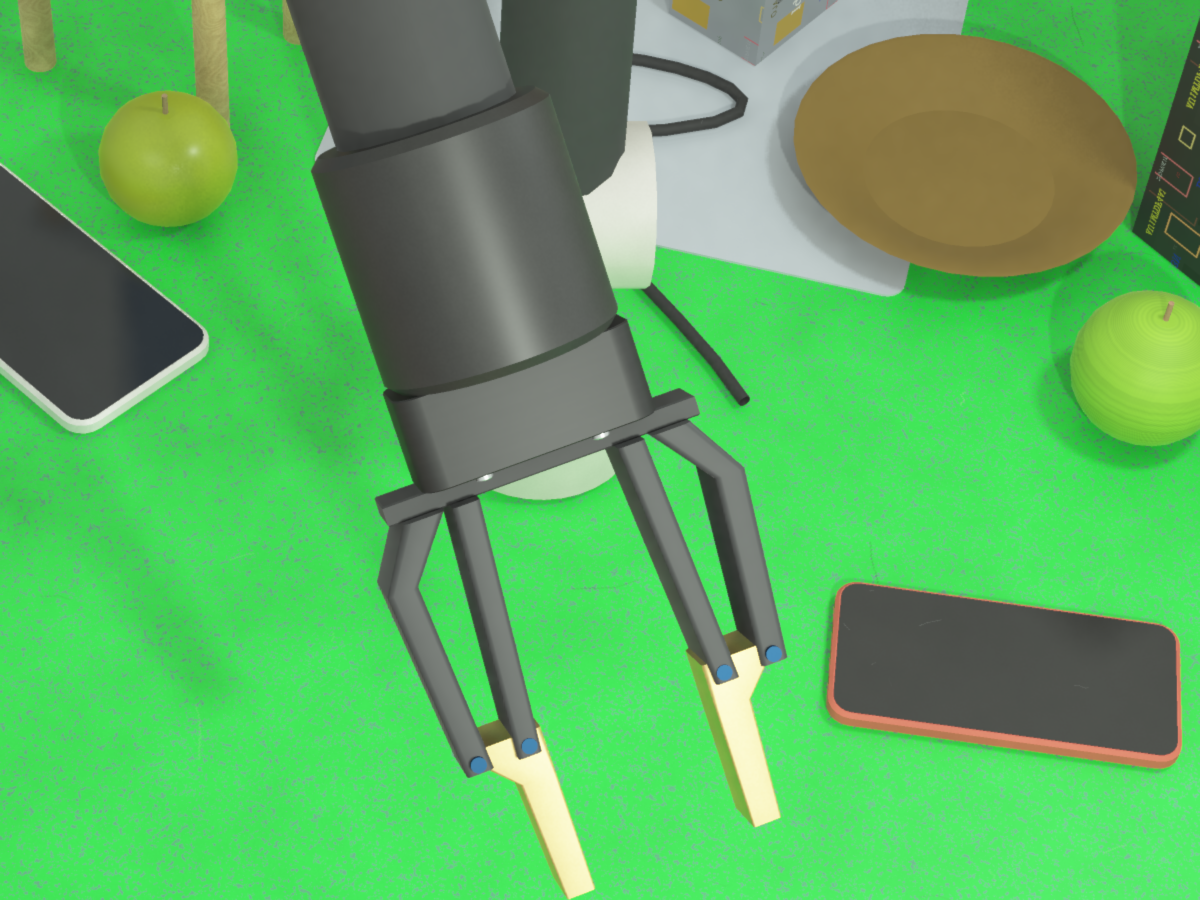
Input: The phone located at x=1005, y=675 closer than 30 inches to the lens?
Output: no
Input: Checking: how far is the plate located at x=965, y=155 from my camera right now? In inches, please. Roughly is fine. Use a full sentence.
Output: The scene depth at the plate located at x=965, y=155 is 52 inches.
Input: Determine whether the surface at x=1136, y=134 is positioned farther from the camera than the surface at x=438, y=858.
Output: yes
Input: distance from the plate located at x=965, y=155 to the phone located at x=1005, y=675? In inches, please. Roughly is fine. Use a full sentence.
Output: As the crow flies, the plate located at x=965, y=155 to the phone located at x=1005, y=675 is 12 inches.
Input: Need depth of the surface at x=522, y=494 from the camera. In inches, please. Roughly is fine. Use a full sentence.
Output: The range from the camera to the surface at x=522, y=494 is 46 inches.
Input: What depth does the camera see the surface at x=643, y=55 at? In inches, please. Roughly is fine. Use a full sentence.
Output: The camera is separated from the surface at x=643, y=55 by 53 inches.
